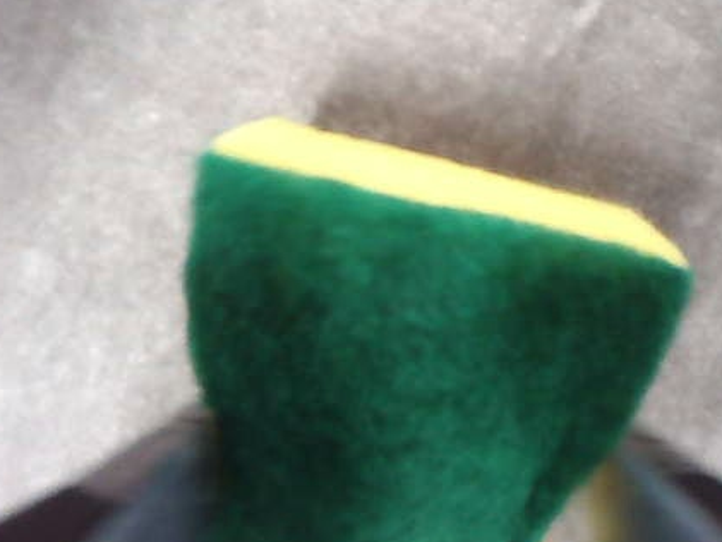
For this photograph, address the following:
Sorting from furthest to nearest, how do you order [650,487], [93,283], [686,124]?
[93,283]
[686,124]
[650,487]

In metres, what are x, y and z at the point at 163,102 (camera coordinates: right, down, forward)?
(-0.036, -0.031, 0.143)

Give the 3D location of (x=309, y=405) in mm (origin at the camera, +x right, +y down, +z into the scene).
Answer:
(-7, 19, 110)

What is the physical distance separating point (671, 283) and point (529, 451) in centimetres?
3.1

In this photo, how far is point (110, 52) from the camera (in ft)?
0.47

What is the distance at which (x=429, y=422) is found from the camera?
108 mm

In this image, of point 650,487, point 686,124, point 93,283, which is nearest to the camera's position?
point 650,487

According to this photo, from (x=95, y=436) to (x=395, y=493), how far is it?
72 mm

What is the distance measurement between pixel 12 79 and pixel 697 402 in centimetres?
13.8

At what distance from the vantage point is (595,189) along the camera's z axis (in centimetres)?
13.3

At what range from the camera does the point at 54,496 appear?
0.313 feet

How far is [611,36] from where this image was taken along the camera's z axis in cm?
12.9

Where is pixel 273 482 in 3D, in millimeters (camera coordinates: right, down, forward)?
(-13, 31, 114)

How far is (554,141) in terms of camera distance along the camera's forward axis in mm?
133

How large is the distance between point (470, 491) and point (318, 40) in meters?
0.08

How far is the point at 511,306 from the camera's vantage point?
0.10 m

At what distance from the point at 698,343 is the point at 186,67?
0.10 m

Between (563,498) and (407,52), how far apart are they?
7.8 centimetres

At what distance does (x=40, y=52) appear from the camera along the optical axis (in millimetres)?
146

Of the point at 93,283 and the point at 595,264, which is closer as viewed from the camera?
the point at 595,264

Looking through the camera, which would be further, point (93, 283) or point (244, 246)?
point (93, 283)

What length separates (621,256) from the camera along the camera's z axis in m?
0.10

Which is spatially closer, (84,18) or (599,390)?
(599,390)
